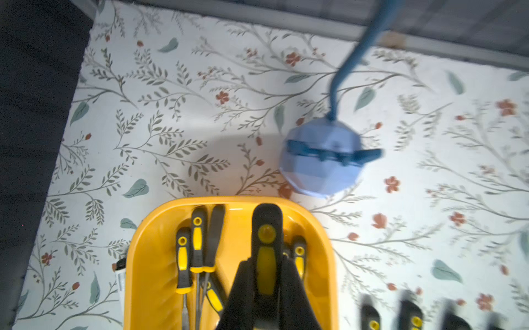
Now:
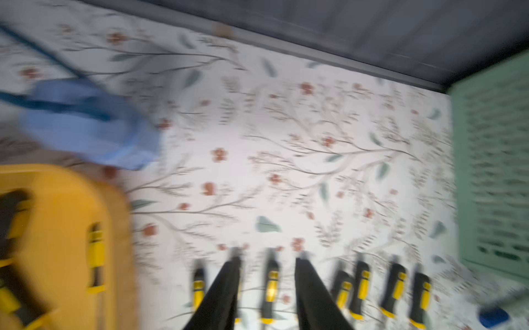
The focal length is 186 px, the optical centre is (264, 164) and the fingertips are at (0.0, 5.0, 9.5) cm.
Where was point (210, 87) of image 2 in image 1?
[383, 108]
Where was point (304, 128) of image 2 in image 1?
[501, 159]
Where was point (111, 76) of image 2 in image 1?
[287, 97]
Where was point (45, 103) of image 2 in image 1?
[323, 151]
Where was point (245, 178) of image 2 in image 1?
[421, 214]
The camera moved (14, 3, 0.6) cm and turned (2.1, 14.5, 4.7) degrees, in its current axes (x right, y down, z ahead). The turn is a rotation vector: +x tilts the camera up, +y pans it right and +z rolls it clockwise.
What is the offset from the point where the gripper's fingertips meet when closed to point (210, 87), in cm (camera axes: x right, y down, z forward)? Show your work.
In image 1: (383, 108)
Lens distortion: small
With the camera's turn undone = (383, 108) rotated by (-2.1, -14.5, -4.7) degrees = (320, 115)
Disparity in x = 320 - 210 = 110 px
Pixels from centre = 320 - 264 = 56 px
Depth = (focal length · move right - pixels from centre · move ahead) / disparity = (186 · 14 - 56 · 0.6) / 110 = (2604 - 33.6) / 110 = 2570.4 / 110 = 23.4 cm
Right of the camera ≈ -6.8 cm
Down from the camera ≈ -9.2 cm
Offset = (right, down, depth) - fingertips = (-6.8, -9.2, 23.4) - (0.0, 5.0, 9.5) = (-6.8, -14.2, 13.9) cm
Would the fingertips close on that exact spot? no
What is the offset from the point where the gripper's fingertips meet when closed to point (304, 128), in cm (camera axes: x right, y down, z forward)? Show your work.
In image 1: (501, 159)
Lens distortion: small
With the camera's turn undone = (501, 159) rotated by (-2.1, -14.5, -4.7) degrees = (405, 153)
Disparity in x = 405 - 304 = 101 px
Pixels from centre = 405 - 264 = 141 px
Depth = (focal length · move right - pixels from centre · move ahead) / disparity = (186 · 14 - 141 · 0.6) / 101 = (2604 - 84.6) / 101 = 2519.4 / 101 = 24.9 cm
Right of the camera ≈ 5.5 cm
Down from the camera ≈ -4.6 cm
Offset = (right, down, depth) - fingertips = (5.5, -4.6, 24.9) - (0.0, 5.0, 9.5) = (5.5, -9.6, 15.4) cm
Would the fingertips close on that exact spot? no
